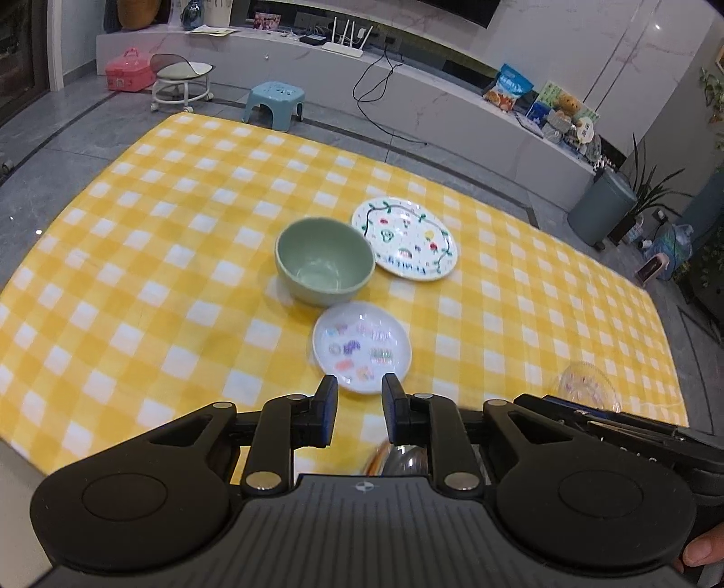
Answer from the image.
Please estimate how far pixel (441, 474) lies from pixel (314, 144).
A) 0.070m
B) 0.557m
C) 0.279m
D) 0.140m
B)
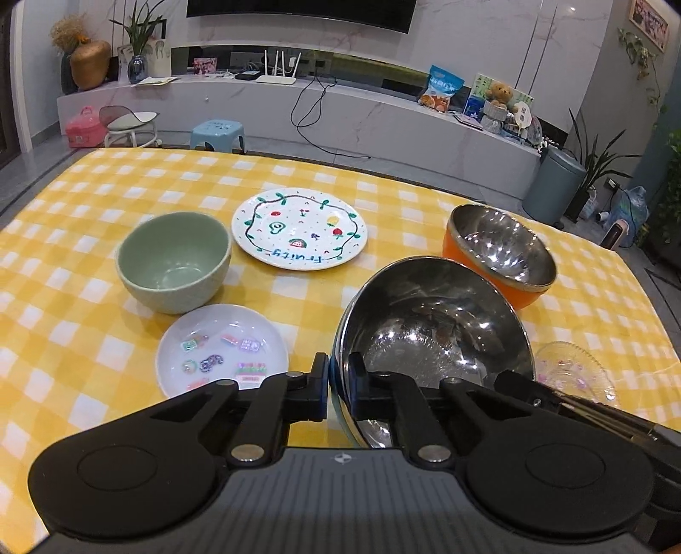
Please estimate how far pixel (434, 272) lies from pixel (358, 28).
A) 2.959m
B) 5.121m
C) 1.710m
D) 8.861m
C)
